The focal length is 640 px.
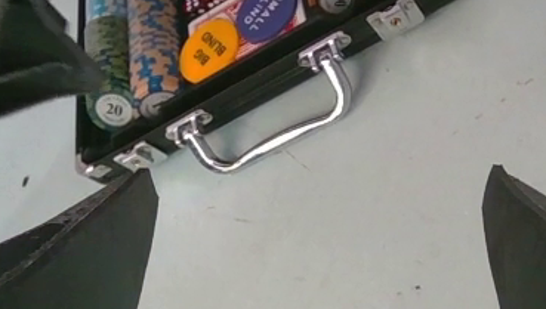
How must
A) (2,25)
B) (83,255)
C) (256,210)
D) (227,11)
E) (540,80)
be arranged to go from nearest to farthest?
(83,255) < (2,25) < (540,80) < (256,210) < (227,11)

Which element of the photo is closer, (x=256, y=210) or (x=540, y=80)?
(x=540, y=80)

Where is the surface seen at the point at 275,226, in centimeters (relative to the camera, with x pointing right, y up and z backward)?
(0.3, -4.3, -38.5)

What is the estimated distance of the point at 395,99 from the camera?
37.0 centimetres

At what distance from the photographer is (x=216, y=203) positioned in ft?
1.376

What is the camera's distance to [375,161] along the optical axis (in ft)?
1.189

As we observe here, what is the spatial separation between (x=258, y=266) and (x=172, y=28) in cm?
18.6

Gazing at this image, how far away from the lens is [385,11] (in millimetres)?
355

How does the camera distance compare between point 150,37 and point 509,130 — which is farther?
point 150,37

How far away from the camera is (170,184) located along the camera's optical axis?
1.478ft

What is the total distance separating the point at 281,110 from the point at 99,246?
1.004 ft

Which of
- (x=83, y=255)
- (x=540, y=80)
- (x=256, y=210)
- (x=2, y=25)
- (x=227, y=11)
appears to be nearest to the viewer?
(x=83, y=255)

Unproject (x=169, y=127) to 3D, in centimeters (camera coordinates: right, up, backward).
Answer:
(-6.6, 1.8, -42.0)

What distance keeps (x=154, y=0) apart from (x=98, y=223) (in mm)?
381

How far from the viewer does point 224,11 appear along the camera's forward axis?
0.448 metres

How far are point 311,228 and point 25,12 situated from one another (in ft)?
0.616

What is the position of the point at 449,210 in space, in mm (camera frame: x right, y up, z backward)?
(91, -29, -325)

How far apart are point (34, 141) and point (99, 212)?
0.487 metres

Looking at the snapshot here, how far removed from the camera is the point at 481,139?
32.9 cm

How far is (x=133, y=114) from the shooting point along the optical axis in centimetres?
47.3

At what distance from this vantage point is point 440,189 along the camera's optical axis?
1.090 ft

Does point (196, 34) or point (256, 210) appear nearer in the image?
point (256, 210)

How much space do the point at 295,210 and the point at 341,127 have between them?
0.057 m
